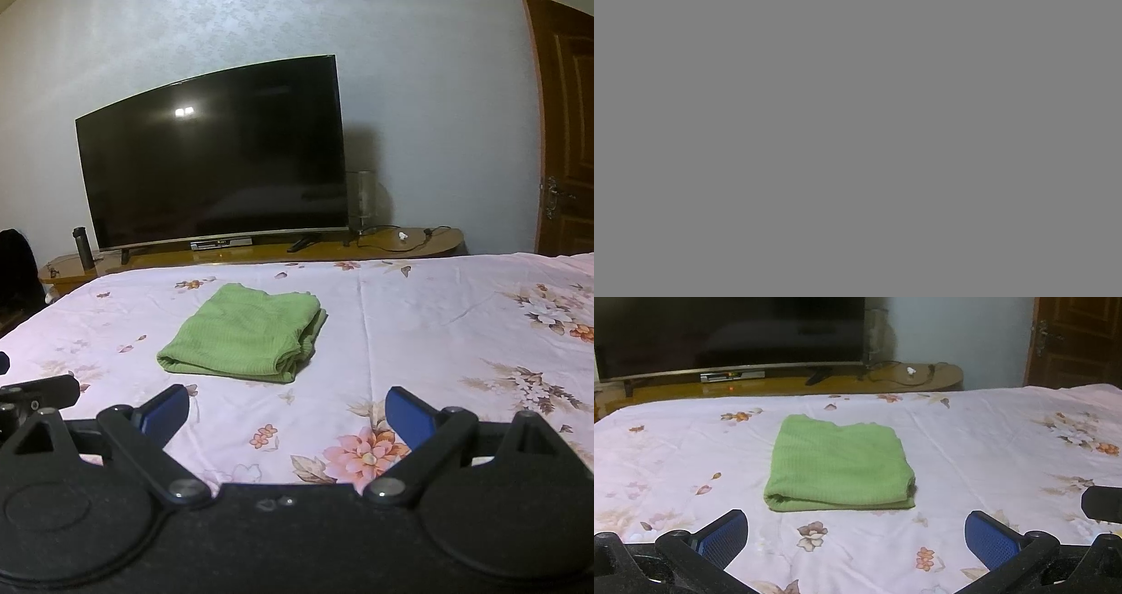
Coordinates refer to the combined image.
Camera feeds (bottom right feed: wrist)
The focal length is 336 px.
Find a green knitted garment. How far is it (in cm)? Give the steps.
Pixel: (839, 467)
Opposite edges: (770, 463), (907, 460)
Span in the image = sqrt((907 - 770)^2 + (463 - 460)^2) = 137 px
Real span ≈ 22.8 cm
Distance = focal length * real span / span in the image = 336 * 22.8 / 137 = 55.9 cm
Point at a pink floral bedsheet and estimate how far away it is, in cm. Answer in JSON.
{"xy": [991, 447], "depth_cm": 66.1}
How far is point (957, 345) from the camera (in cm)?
161.8
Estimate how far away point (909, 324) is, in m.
1.540
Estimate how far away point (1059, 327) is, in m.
1.494
